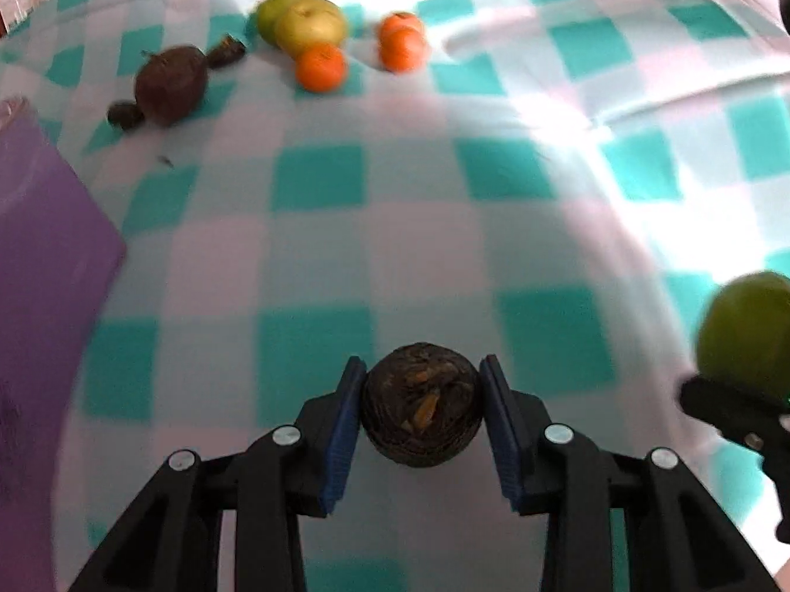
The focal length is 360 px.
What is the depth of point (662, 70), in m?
0.19
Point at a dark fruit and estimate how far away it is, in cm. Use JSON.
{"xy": [421, 402], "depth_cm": 9.8}
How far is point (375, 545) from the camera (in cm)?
11.4
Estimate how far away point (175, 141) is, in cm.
21.3
